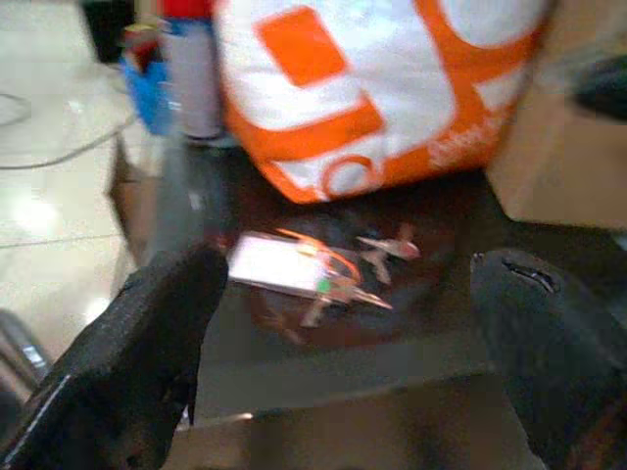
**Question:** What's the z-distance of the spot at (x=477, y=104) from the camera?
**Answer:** Estimated at 0.393 m.

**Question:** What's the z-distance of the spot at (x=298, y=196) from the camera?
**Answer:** Estimated at 0.414 m.

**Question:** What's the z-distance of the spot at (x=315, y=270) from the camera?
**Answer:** Estimated at 0.354 m.

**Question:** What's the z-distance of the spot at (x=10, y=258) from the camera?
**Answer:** Estimated at 1.008 m.

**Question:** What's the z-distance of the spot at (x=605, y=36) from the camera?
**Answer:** Estimated at 0.302 m.

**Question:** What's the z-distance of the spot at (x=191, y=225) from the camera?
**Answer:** Estimated at 0.407 m.

